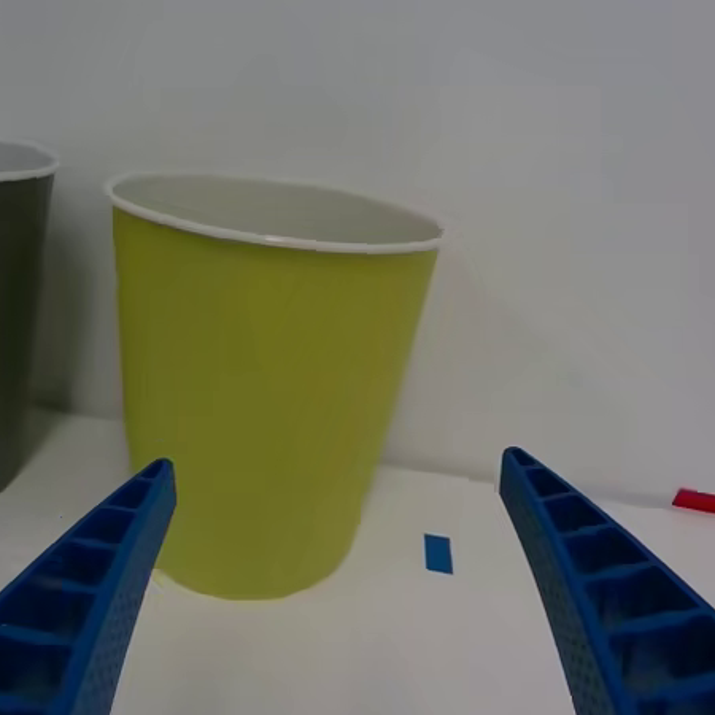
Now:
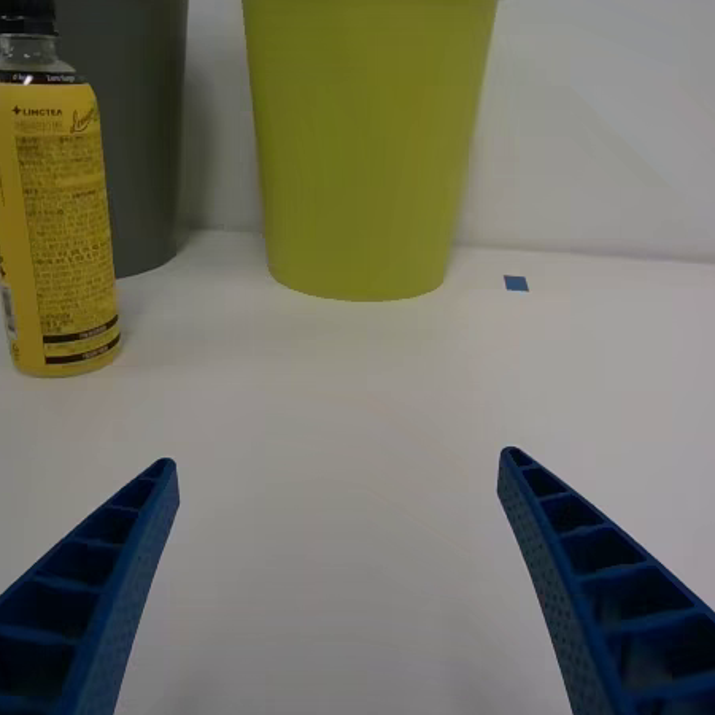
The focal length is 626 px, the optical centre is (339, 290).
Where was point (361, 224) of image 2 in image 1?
[245, 512]
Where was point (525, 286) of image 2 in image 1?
[448, 561]
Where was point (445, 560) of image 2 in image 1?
out of view
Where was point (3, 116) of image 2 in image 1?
out of view
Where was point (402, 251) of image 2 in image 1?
[297, 539]
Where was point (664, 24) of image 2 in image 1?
[631, 252]
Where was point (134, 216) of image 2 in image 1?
out of view
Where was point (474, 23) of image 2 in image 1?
[409, 286]
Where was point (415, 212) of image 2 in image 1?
[317, 496]
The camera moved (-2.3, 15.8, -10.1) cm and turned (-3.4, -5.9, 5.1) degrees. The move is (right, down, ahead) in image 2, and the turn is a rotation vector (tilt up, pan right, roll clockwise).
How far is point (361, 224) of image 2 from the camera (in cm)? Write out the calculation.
In image 1: (245, 512)
Lens distortion: small
Corrected for the turn = (245, 512) rotated by (3.4, 5.9, -5.1) degrees = (329, 474)
Shift in y = 474 - 224 = 250 px
Pixels from centre = 474 - 290 = 184 px
Depth = (focal length × move down - pixels from centre × move ahead) / shift = (626 × 15.8 - 184 × (-10.1)) / 250 = (9890.8 - (-1858.4)) / 250 = 11749.2 / 250 = 47.0 cm
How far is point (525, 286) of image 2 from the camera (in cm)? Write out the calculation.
In image 1: (448, 561)
Lens distortion: small
Corrected for the turn = (448, 561) rotated by (3.4, 5.9, -5.1) degrees = (535, 511)
Shift in y = 511 - 286 = 225 px
Pixels from centre = 511 - 290 = 221 px
Depth = (focal length × move down - pixels from centre × move ahead) / shift = (626 × 15.8 - 221 × (-10.1)) / 225 = (9890.8 - (-2232.1)) / 225 = 12122.9 / 225 = 53.9 cm
